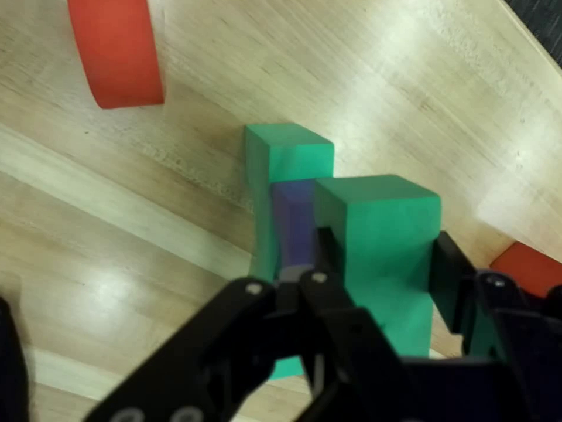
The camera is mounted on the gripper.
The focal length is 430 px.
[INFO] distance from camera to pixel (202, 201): 30.7 centimetres
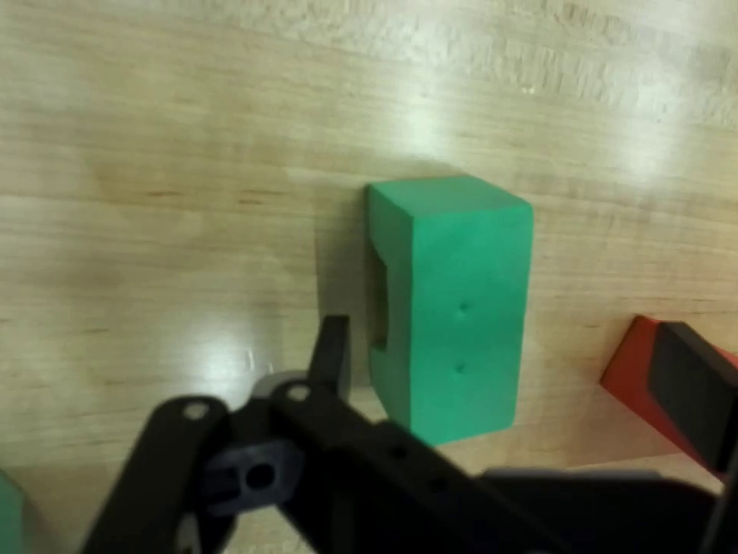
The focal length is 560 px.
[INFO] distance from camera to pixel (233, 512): 11.4 centimetres
